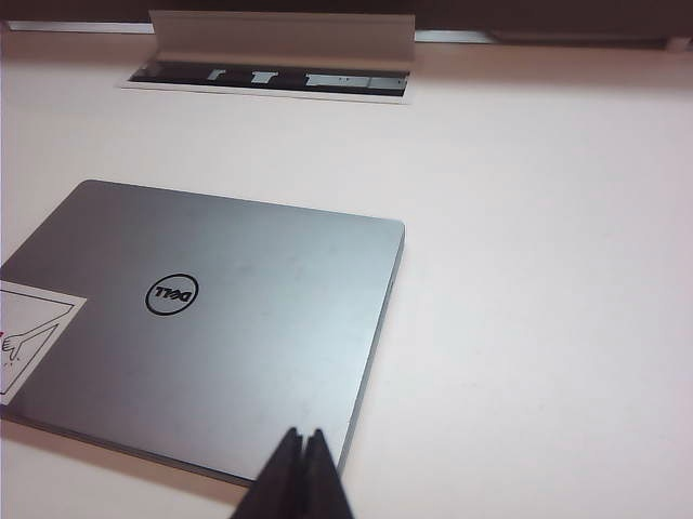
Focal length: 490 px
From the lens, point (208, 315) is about 366 mm away.
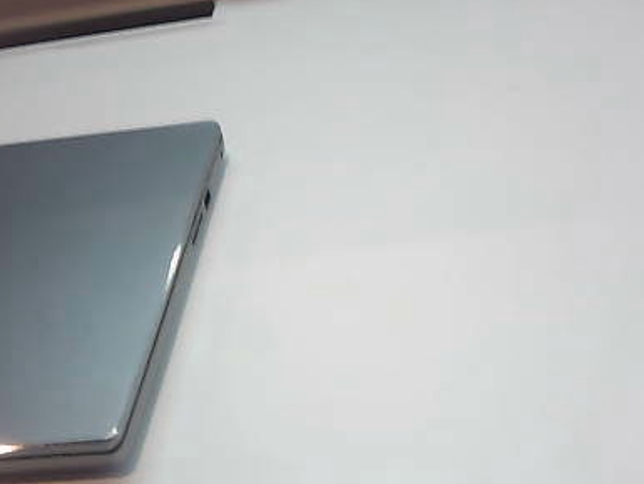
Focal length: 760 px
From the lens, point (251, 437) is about 264 mm away.
